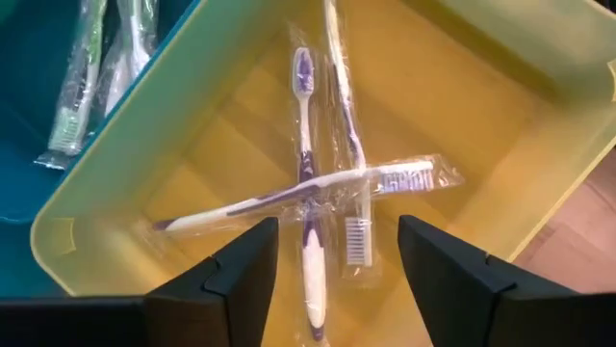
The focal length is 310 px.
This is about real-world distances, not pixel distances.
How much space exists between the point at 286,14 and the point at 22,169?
20.1 centimetres

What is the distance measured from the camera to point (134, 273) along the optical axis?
0.620 ft

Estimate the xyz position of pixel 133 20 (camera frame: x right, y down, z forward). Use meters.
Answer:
(-0.116, -0.097, 0.197)

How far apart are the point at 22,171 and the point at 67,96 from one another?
0.185ft

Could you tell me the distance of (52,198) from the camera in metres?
0.148

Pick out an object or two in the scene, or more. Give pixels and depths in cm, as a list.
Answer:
- yellow bin (87, 260): 17.1 cm

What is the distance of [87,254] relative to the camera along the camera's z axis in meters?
0.172

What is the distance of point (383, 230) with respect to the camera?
191 mm

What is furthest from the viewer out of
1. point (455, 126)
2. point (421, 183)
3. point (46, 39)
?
point (46, 39)

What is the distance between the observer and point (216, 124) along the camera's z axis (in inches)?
8.29

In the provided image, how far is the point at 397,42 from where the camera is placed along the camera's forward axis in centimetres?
19.6

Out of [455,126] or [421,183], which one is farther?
[455,126]

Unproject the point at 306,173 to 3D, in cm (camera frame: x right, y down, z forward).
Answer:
(-0.5, 0.0, 18.8)

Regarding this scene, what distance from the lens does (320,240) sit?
185 millimetres

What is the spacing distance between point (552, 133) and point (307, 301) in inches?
6.78

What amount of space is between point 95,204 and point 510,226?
0.760 feet

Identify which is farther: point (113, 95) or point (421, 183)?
point (113, 95)

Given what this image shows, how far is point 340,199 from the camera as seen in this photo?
0.180 m
